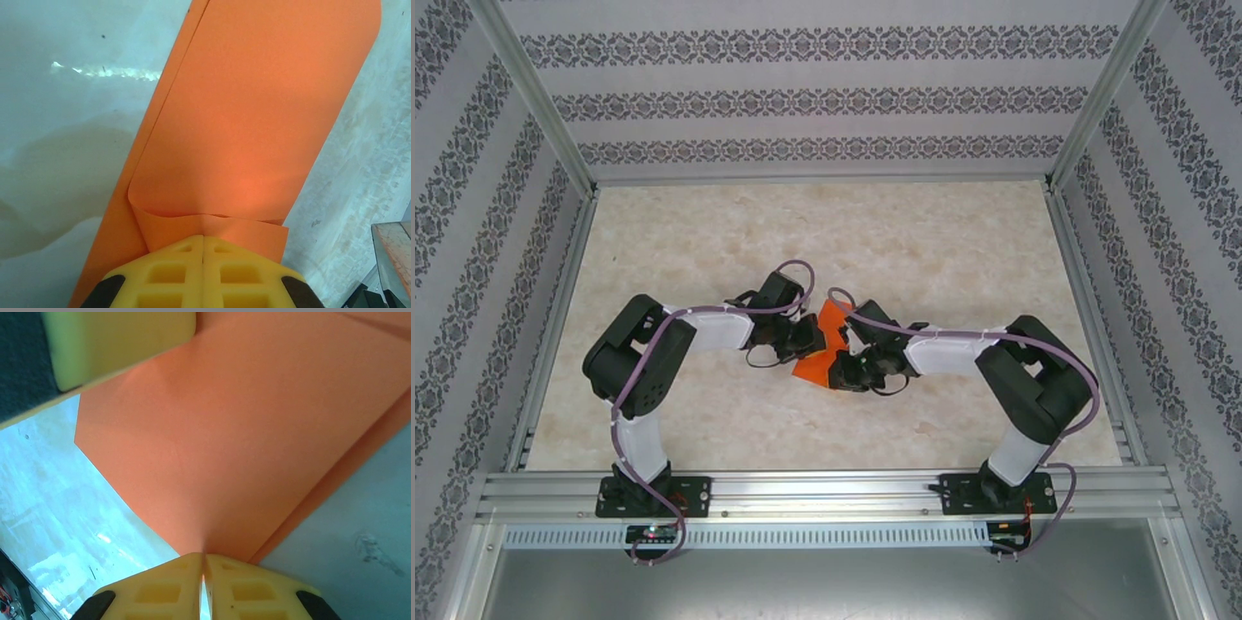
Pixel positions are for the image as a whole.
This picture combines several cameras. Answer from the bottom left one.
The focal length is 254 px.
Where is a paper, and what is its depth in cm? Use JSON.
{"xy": [244, 427], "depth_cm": 6.7}
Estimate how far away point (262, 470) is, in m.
0.07
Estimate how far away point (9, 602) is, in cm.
30.6
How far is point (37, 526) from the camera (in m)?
0.19
